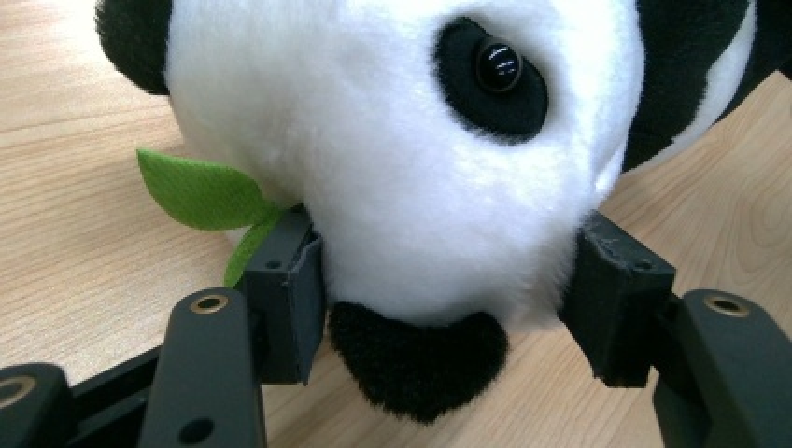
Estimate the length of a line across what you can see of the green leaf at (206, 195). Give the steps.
Real size ≈ 1.6 cm
Endpoints: (200, 229), (212, 163)
Size in the image = √((212 − 200)² + (229 − 163)²) = 67 px
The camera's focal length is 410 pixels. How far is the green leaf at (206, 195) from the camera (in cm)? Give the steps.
Distance from the camera = focal length × real size / size in the image = 410 × 1.6 / 67 = 9.8 cm
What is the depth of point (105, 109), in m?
0.147
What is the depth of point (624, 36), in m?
0.084
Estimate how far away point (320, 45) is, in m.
0.079
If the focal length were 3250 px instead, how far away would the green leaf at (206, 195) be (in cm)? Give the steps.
Distance from the camera = focal length × real size / size in the image = 3250 × 1.6 / 67 = 77.6 cm
